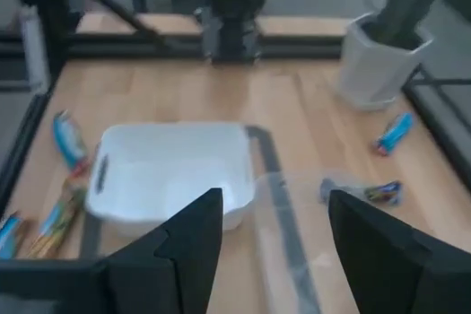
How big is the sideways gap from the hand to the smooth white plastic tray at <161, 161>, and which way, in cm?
left: 14.4 centimeters
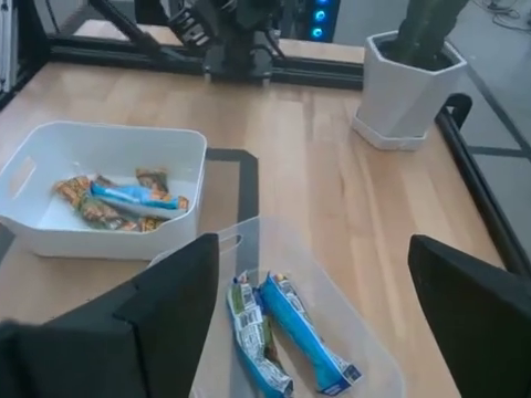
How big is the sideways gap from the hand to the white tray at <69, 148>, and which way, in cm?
left: 27.5 centimeters
